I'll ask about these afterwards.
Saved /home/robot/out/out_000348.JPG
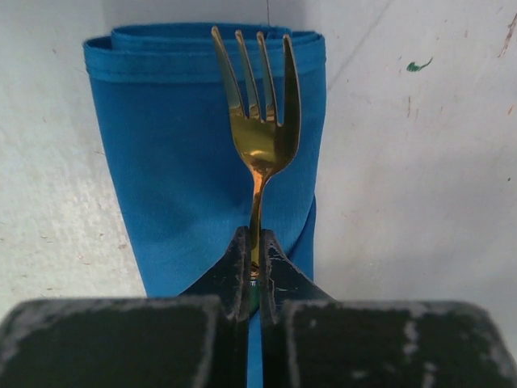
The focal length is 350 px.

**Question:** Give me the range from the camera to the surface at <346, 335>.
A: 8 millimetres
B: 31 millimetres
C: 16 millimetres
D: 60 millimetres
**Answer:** B

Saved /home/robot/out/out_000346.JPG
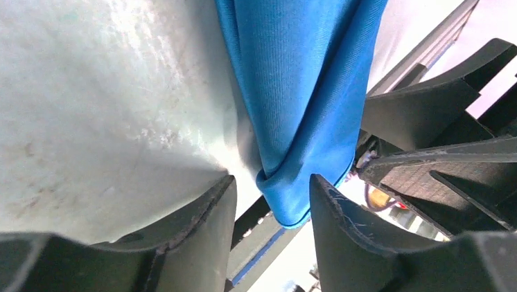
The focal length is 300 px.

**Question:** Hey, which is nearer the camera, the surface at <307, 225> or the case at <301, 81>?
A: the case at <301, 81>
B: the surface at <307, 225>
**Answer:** A

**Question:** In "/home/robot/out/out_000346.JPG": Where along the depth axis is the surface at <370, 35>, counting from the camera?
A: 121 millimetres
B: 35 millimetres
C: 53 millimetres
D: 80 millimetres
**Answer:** A

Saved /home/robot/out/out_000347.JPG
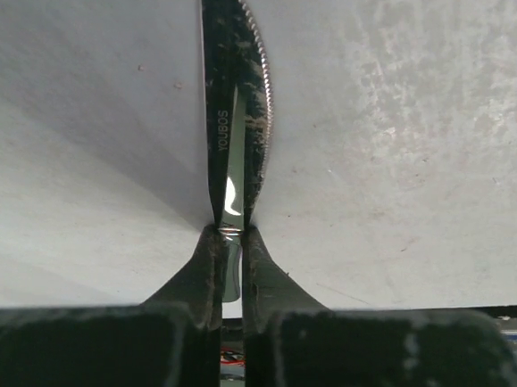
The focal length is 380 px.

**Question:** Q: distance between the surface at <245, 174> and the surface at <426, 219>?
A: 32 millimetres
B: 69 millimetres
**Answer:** B

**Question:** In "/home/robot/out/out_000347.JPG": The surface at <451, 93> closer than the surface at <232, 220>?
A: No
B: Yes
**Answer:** B

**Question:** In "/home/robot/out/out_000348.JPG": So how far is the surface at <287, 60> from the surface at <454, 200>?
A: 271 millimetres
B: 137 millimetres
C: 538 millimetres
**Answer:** B

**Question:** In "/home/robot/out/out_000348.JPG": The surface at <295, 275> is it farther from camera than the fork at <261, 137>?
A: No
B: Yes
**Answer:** A

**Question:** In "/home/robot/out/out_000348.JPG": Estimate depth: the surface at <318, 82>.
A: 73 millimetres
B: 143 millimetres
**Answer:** B

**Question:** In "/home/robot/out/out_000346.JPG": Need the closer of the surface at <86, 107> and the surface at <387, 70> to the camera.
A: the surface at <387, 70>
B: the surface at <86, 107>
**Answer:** B

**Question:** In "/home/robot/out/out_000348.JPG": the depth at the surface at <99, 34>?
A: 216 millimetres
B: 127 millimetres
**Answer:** B

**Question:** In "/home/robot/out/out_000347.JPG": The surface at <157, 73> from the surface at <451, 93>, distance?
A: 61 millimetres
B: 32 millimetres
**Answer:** A

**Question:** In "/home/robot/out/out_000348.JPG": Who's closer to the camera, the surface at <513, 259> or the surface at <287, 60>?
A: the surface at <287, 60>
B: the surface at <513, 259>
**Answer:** A

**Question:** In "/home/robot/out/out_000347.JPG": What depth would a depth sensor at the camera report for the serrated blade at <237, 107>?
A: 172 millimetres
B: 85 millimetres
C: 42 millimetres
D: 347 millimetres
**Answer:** B

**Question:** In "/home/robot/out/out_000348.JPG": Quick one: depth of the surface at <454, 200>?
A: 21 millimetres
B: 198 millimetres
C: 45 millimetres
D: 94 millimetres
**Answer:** B

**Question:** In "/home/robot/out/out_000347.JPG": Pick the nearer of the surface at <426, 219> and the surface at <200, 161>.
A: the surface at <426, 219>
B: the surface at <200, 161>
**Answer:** B

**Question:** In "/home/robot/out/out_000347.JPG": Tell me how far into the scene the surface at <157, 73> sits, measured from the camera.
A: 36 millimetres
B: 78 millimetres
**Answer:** B

